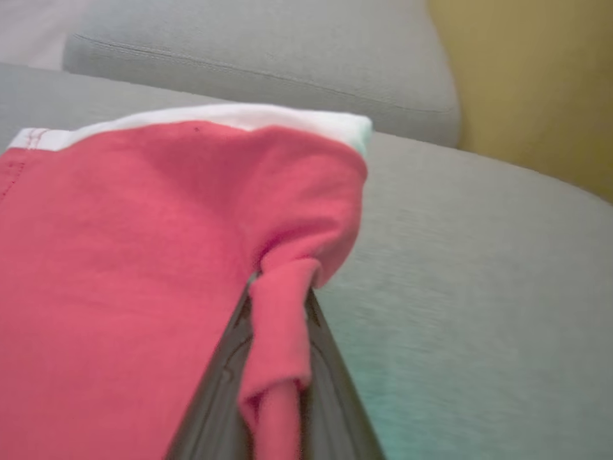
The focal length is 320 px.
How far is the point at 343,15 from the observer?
0.524 m

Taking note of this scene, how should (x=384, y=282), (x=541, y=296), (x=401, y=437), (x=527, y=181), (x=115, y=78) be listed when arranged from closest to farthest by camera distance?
(x=401, y=437) < (x=384, y=282) < (x=541, y=296) < (x=527, y=181) < (x=115, y=78)

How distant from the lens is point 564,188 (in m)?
0.346

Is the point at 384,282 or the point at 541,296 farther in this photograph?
the point at 541,296

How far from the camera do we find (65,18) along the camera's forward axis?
1.110 metres

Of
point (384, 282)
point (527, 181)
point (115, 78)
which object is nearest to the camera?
point (384, 282)

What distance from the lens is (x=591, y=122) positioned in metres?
0.376

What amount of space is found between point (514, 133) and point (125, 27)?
51.3 cm

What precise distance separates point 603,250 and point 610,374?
0.436 ft

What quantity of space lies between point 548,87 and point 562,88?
16 millimetres

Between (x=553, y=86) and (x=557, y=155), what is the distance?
0.080 m

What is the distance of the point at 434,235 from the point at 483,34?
473 mm

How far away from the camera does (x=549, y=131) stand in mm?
401

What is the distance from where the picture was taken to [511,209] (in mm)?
273

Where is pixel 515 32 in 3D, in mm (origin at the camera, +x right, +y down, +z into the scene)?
(275, -261, 453)

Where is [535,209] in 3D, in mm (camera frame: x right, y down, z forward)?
(192, -16, 284)

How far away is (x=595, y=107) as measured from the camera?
0.367 meters

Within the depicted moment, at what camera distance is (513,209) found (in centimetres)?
27.3

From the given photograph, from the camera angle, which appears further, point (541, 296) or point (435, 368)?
point (541, 296)

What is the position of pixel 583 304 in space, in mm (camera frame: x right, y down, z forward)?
(181, 49, 216)

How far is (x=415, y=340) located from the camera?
0.159 m

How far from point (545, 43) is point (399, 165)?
0.288 meters
